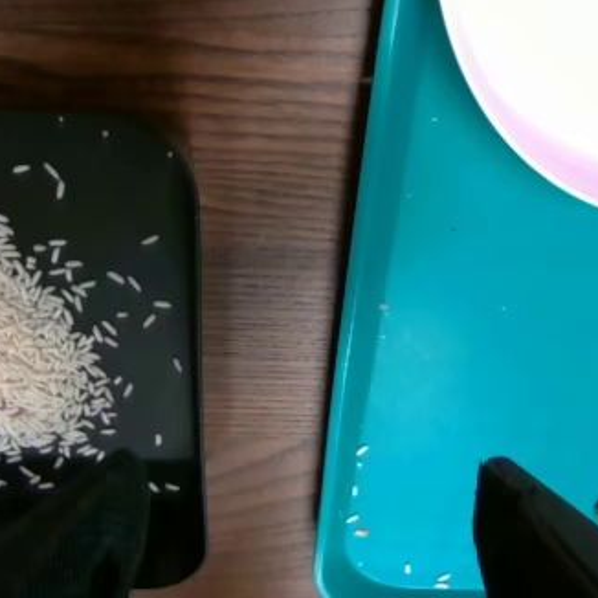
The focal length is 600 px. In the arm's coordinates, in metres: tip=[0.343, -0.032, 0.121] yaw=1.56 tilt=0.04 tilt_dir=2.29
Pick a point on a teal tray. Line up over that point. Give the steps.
Teal tray: pixel (545, 314)
Where the gripper would land: (301, 215)
Gap right in the image ≈ 0.094 m
Gap up in the image ≈ -0.039 m
Image right, in the arm's axes = (cos(yaw), sin(yaw)) = (cos(1.56), sin(1.56)) = (0.011, 1.000)
Image up, in the arm's axes = (-sin(yaw), cos(yaw)) = (-1.000, 0.011)
Move = gap right × image right + gap up × image up = 0.094 × (0.011, 1.000) + (-0.039) × (-1.000, 0.011) = (0.040, 0.094) m
New position = tip + move = (0.343, -0.032) + (0.040, 0.094) = (0.383, 0.062) m
Distance to move = √(0.040² + 0.094²) = 0.102 m
Lined up to begin with (within 0.02 m)? 0.102 ≥ 0.02, so no
